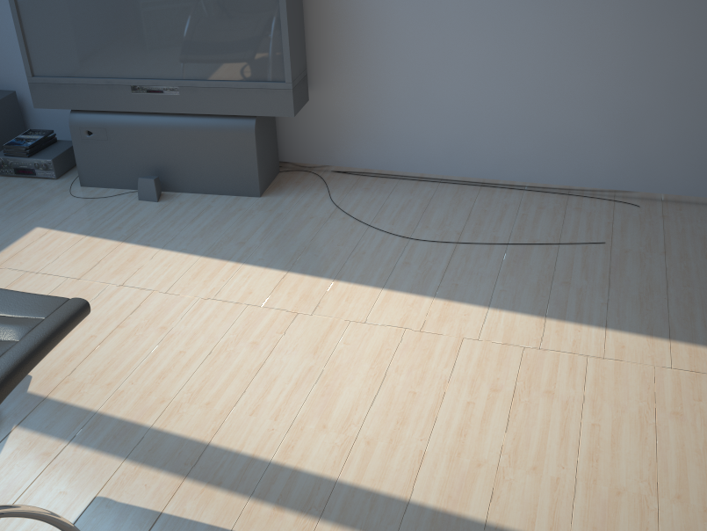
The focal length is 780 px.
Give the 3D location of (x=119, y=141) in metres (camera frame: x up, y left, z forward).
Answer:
(0.75, 1.42, 4.68)

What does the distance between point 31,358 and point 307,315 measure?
157 centimetres

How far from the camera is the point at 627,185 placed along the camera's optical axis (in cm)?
443

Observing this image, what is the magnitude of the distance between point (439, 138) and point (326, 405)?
7.21 ft

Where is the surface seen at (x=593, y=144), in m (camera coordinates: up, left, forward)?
(0.67, -1.33, 4.37)

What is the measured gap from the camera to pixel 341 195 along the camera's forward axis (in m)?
4.63

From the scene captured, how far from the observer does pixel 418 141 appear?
4679mm

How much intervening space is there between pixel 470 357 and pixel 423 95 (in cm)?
191

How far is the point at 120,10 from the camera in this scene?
4.32 meters

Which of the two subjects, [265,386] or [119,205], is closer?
[265,386]

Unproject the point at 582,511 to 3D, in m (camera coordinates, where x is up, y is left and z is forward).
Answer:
(-0.77, -0.72, 2.48)

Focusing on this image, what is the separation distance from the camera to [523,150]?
451 centimetres

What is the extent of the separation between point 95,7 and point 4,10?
120cm

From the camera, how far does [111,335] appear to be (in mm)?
3414

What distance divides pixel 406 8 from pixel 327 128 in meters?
0.89

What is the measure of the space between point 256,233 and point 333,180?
80cm

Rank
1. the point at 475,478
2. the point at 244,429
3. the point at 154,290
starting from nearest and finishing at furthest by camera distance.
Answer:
1. the point at 475,478
2. the point at 244,429
3. the point at 154,290

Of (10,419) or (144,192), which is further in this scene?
(144,192)

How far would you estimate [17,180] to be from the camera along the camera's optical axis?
5025mm

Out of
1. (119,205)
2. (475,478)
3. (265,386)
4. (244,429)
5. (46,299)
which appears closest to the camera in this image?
(46,299)

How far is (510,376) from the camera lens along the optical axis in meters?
3.08

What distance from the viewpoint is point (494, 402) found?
2.95 meters
